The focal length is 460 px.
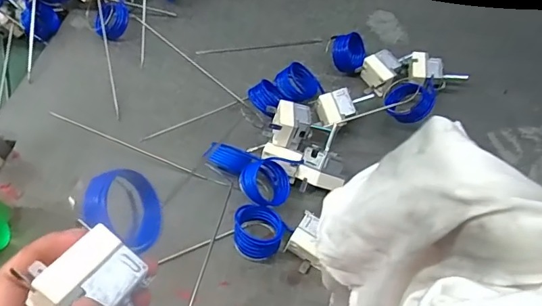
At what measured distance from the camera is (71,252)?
18.5 centimetres

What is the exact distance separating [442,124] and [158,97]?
1.214ft

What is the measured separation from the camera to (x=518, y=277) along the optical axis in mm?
173

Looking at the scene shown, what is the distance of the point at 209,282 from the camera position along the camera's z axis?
39.6cm

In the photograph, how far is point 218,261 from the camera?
0.41 metres

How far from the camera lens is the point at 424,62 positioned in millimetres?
471

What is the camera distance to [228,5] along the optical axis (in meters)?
0.59

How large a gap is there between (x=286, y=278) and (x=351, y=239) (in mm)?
155

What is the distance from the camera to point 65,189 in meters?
0.46

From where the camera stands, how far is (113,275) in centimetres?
18.7

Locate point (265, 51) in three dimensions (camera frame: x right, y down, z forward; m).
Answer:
(-0.006, -0.117, 0.533)

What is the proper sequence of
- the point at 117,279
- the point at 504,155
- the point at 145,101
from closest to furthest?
1. the point at 117,279
2. the point at 504,155
3. the point at 145,101

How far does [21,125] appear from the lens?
1.638ft

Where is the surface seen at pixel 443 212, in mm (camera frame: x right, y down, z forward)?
(71, 24, 188)

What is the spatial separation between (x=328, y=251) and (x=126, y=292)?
122mm

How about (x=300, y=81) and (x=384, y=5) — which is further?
(x=384, y=5)

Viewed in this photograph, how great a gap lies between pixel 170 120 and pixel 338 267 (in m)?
0.29

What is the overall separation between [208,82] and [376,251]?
32.6 cm

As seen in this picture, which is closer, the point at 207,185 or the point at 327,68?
the point at 207,185

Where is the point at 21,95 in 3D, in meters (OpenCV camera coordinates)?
(-0.285, -0.065, 0.525)

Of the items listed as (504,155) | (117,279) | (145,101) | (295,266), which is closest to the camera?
(117,279)

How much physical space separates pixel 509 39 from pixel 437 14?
83 mm

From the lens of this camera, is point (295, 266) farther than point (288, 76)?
No
